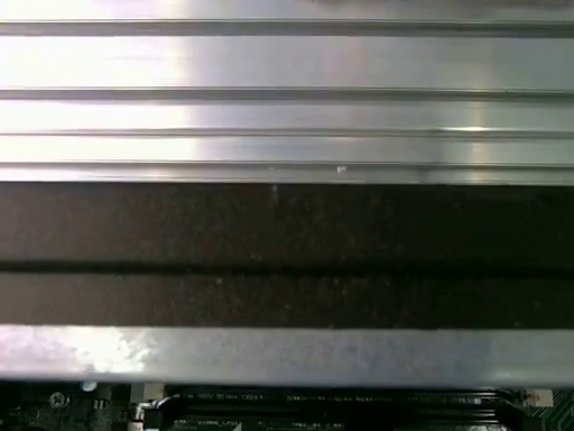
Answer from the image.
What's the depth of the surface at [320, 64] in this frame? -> around 23.5 centimeters
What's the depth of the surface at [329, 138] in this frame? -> around 23.0 centimeters
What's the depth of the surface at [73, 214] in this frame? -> around 4.3 centimeters
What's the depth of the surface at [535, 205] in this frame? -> around 4.0 centimeters
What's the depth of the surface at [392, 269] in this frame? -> around 4.0 centimeters
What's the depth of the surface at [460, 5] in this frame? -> around 23.4 centimeters
